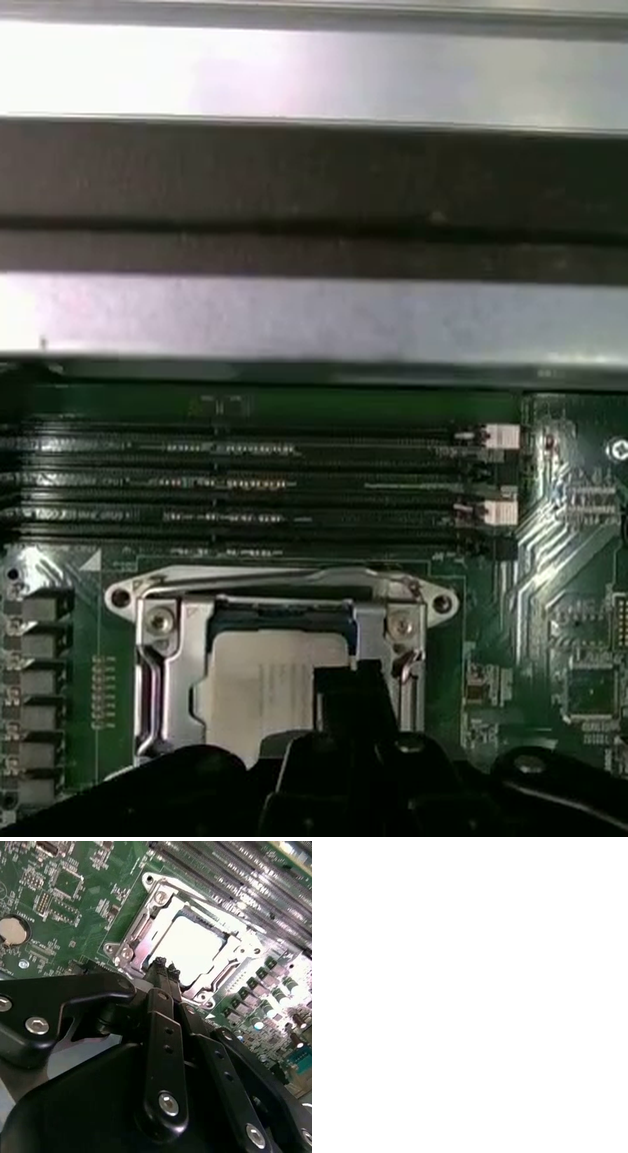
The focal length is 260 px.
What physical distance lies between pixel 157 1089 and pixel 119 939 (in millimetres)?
141

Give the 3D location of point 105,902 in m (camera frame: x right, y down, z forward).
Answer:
(-0.035, -0.064, 0.174)

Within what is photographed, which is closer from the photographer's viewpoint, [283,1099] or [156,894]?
[283,1099]

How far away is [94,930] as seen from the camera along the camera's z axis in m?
0.18

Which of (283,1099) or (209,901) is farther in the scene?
(209,901)

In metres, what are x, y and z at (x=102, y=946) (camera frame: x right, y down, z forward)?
(-0.039, -0.038, 0.189)

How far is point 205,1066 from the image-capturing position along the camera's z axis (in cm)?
8.7

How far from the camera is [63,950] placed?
0.19 metres

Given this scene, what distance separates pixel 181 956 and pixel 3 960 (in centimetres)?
13.8

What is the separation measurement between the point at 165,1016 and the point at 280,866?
0.407ft

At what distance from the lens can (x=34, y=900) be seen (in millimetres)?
172

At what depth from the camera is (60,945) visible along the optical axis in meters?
0.19

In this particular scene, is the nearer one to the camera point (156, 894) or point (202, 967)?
point (156, 894)

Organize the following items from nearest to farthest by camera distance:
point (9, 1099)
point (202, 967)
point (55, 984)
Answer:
point (9, 1099)
point (55, 984)
point (202, 967)

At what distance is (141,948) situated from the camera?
18.5 centimetres

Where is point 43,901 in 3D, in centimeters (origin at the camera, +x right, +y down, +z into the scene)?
(-7.8, -6.6, 17.2)

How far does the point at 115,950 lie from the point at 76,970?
3.3cm

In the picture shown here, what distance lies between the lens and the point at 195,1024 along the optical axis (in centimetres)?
11.4

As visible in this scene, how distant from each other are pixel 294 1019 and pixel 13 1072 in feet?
0.73

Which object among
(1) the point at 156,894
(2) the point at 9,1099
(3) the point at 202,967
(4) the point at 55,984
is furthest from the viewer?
(3) the point at 202,967

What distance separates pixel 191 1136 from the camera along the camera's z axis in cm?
6.6

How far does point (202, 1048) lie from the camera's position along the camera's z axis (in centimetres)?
9.4
